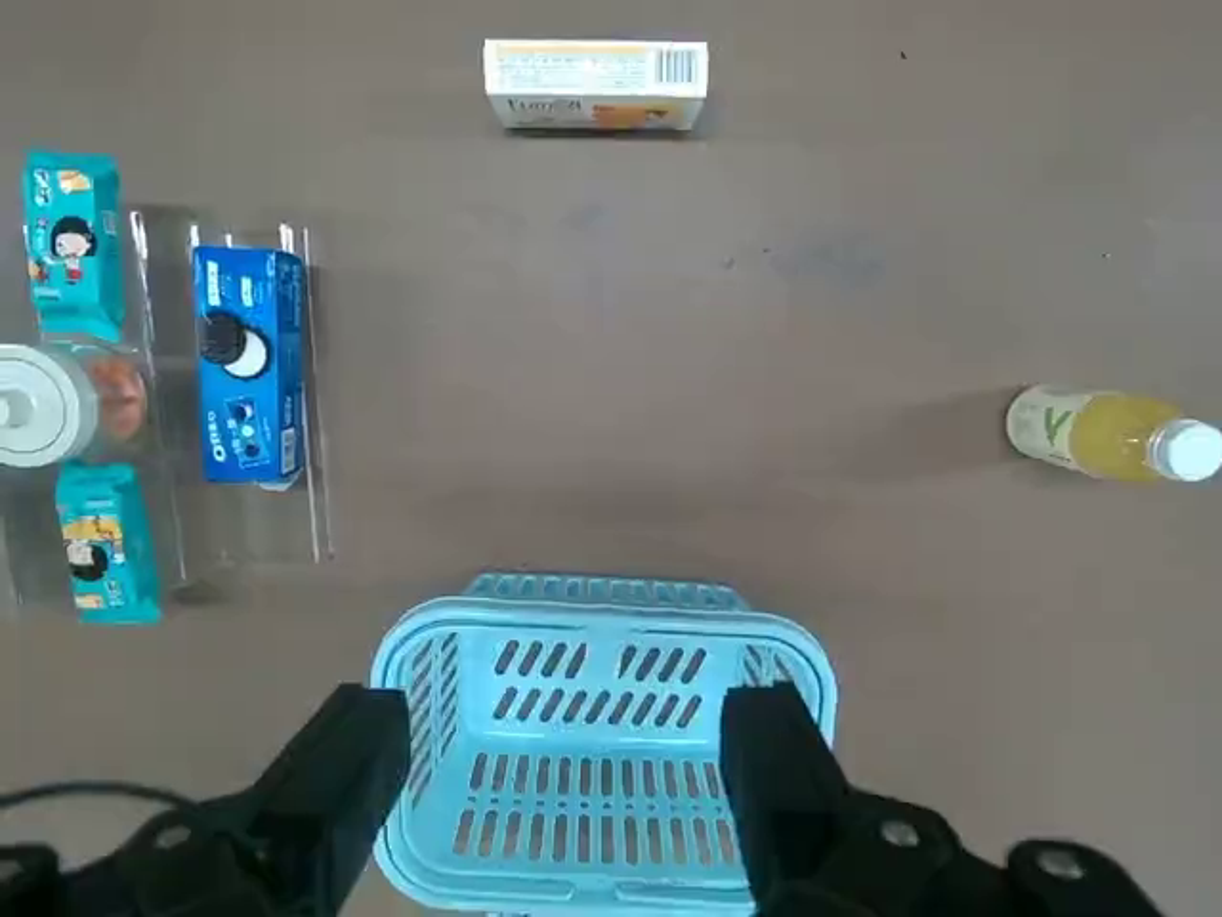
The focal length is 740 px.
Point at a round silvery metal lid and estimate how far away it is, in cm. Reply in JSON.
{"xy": [29, 407], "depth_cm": 46.4}
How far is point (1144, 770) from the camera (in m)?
0.726
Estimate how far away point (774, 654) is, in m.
0.582
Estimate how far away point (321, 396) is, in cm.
64.3
